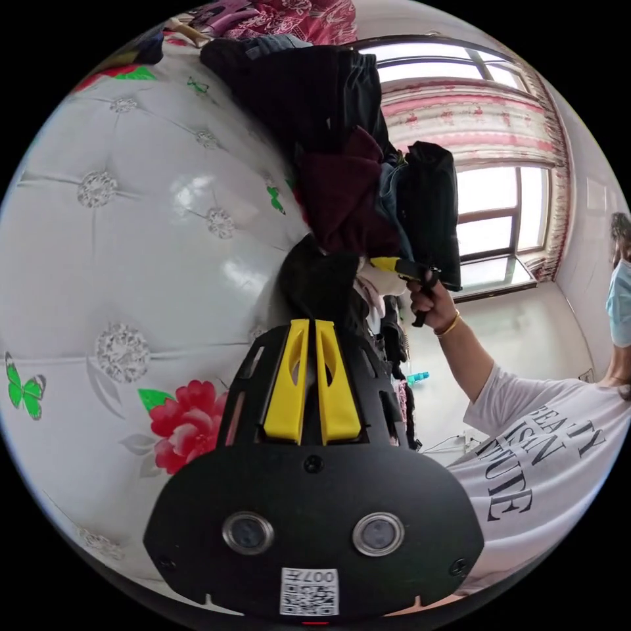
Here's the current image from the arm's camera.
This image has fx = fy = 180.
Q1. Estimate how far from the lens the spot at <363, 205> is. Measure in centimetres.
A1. The depth is 41.0 cm.

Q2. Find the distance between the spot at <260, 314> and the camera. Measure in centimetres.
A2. About 20.2 cm.

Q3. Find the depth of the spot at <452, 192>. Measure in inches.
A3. 12.6 in from the camera.

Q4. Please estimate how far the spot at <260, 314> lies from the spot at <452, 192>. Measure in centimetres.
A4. 52.1 cm or so.

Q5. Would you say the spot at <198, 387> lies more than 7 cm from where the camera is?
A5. Yep.

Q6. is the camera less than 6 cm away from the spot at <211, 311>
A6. Nope.

